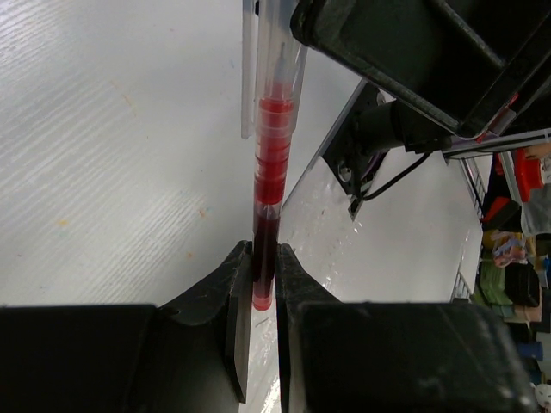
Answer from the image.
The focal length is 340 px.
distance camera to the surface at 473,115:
12 cm
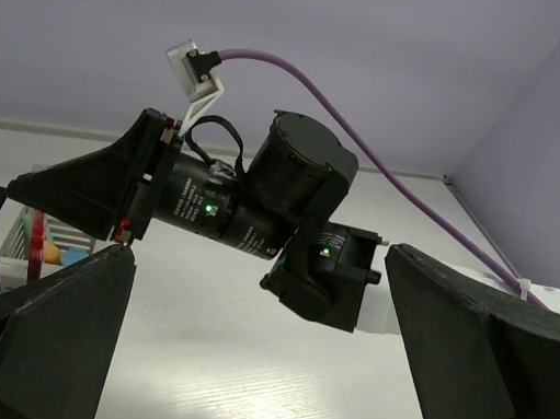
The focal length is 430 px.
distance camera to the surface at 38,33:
62 cm
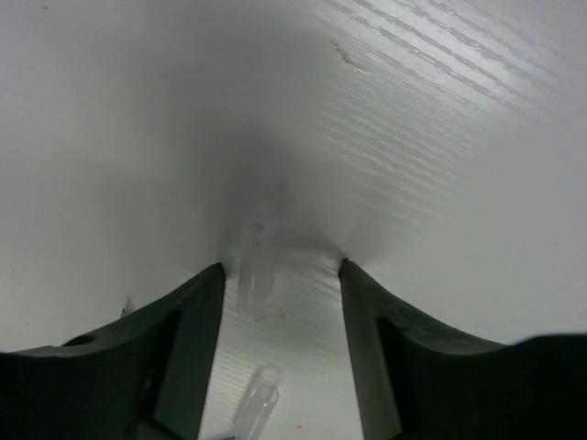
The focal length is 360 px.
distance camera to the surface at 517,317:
16 cm
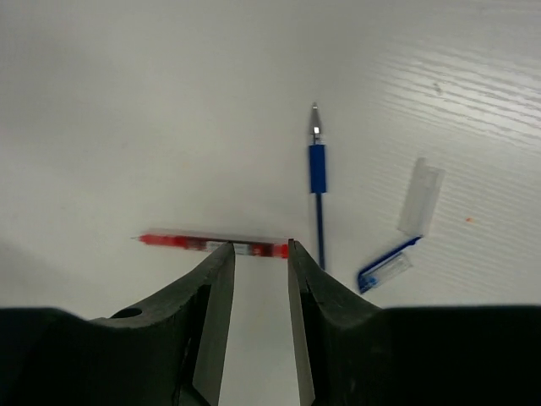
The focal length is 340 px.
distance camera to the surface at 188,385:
7 cm
